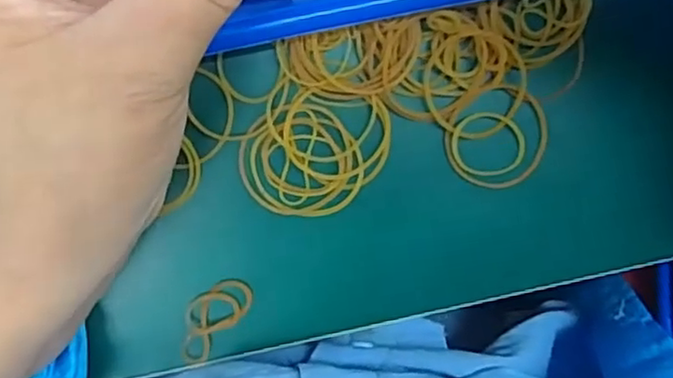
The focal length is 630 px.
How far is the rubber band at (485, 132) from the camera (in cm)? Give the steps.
Endpoints: (445, 144), (526, 144)
Physical span ~ 3.6 cm
Span in the image = 526 - 445 = 81 px
Distance = focal length * physical span / span in the image = 630 * 3.6 / 81 = 28.0 cm
